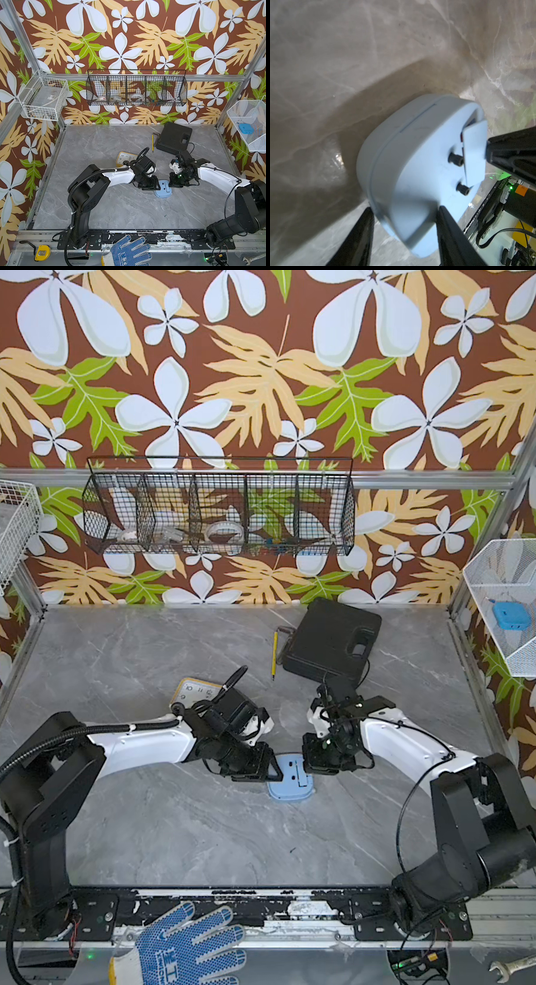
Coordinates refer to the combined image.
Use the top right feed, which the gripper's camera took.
> tool tip to the blue cover near <474, 151>, distance please
(Unit: centimeters)
6.1
